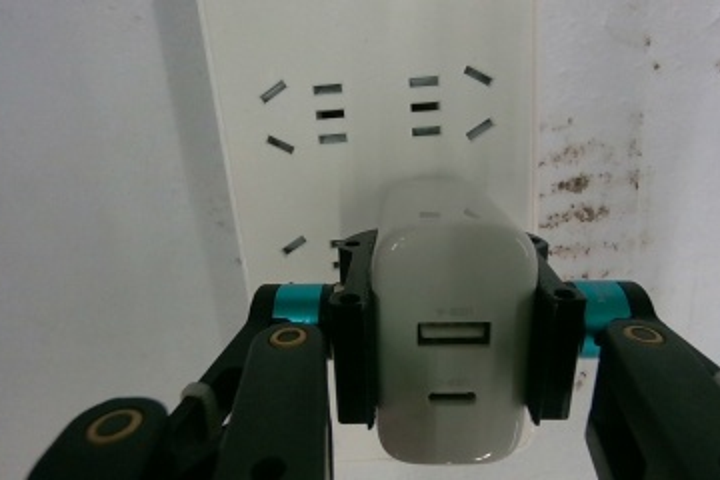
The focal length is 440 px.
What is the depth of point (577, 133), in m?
0.145
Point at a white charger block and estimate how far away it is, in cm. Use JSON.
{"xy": [455, 271], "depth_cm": 7.7}
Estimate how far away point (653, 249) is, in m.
0.156
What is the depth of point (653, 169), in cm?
14.8
